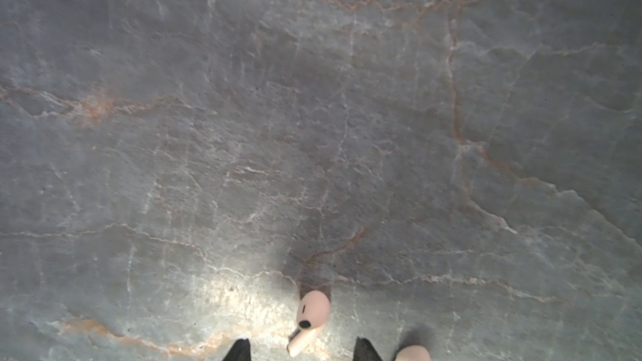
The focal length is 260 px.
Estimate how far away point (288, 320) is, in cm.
12.3
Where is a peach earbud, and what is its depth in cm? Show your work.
Location: (314, 311)
Endpoints: (303, 350), (320, 291)
Size in the image = sqrt((320 - 303)^2 + (350 - 291)^2) = 61 px
True size ≈ 2.8 cm
Distance from the camera = focal length * true size / size in the image = 260 * 2.8 / 61 = 11.9 cm
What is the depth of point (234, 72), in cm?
10.8
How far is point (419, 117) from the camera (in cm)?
10.6
